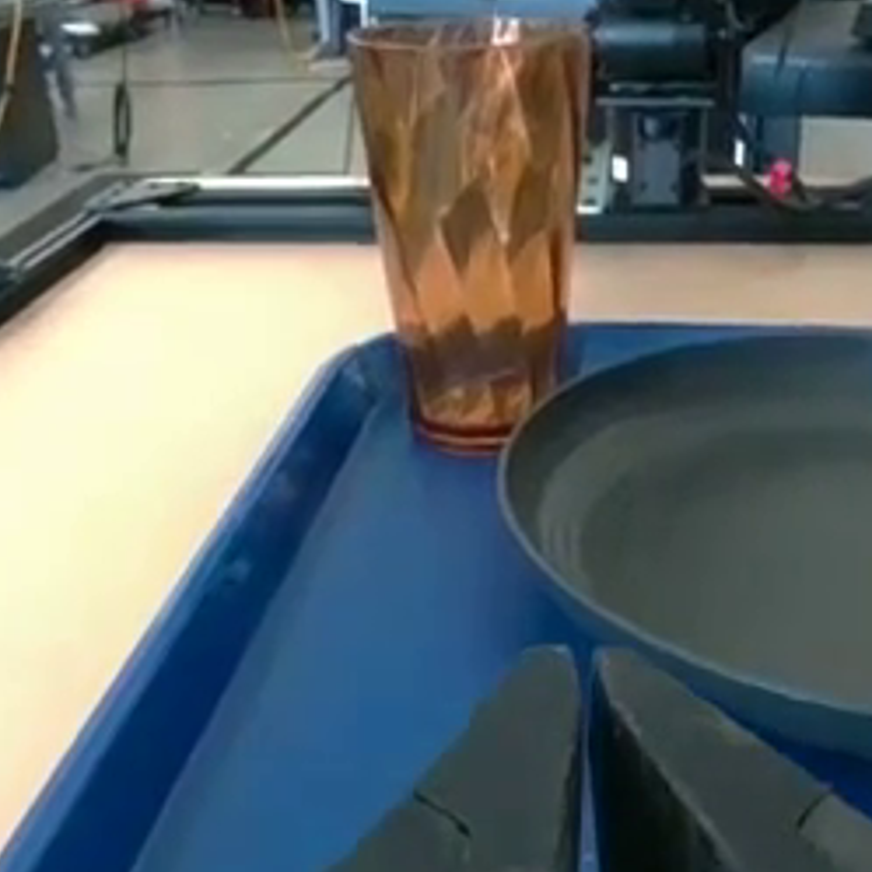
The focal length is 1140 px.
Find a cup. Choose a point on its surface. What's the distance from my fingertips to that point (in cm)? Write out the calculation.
Where the fingertips would meet: pixel (584, 695), depth ≈ 11.0 cm
Cup: pixel (474, 85), depth ≈ 39.4 cm
Forward = object depth - fingertip depth = 39.4 - 11.0 = 28.4 cm
Right of the fingertips ≈ -1.2 cm
Down from the fingertips ≈ -16.2 cm
Straight-line distance = √(forward² + right² + down²) = √(28.4² + (-1.2)² + (-16.2)²) = 32.7 cm
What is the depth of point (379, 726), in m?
0.33
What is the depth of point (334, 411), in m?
0.48
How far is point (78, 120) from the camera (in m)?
4.73
